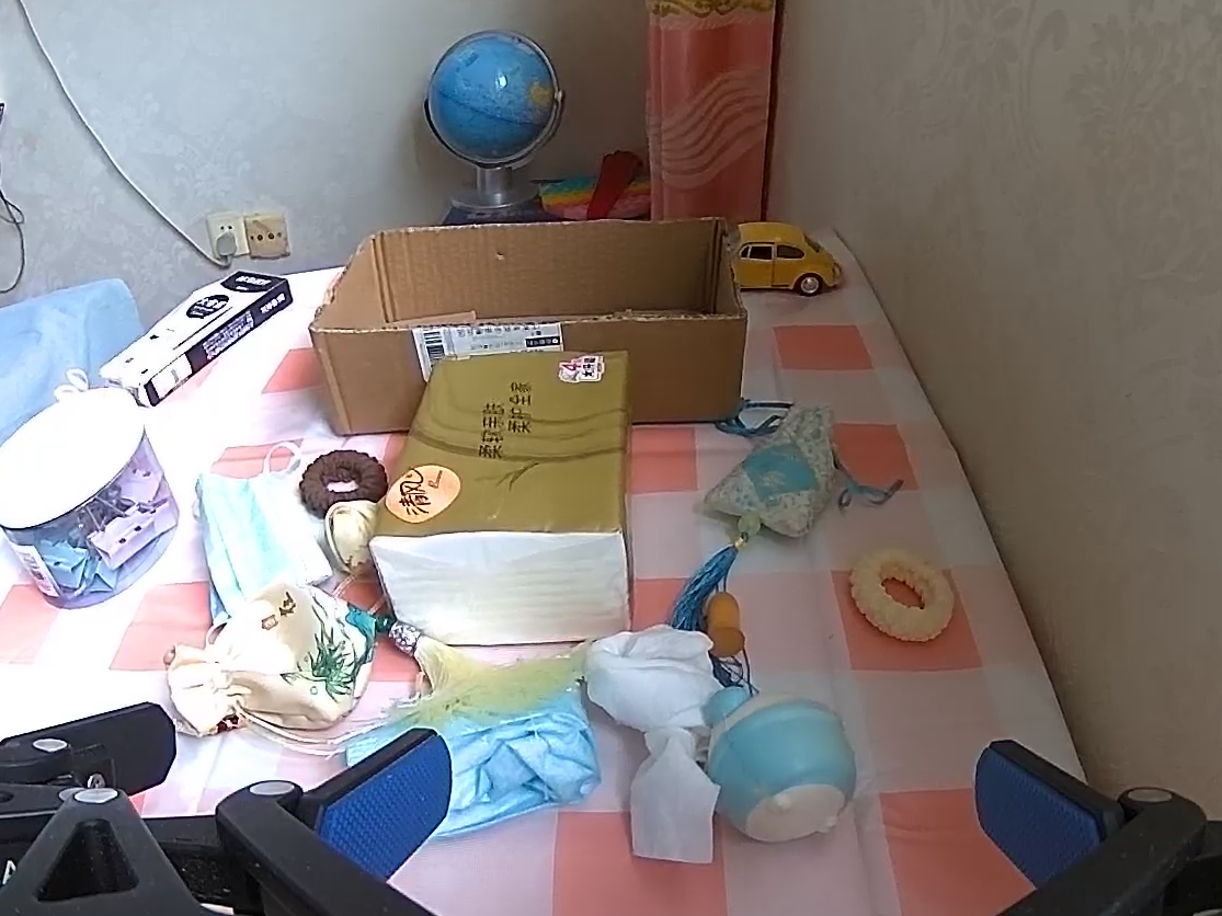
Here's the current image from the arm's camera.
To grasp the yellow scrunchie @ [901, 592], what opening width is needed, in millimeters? about 48 mm
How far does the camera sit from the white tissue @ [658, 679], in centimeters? about 26.9 cm
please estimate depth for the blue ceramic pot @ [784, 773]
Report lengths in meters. about 0.235 m
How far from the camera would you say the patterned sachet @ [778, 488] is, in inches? about 14.2 in
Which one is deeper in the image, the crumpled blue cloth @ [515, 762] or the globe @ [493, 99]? the globe
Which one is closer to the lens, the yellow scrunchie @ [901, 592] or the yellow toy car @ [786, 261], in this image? the yellow scrunchie
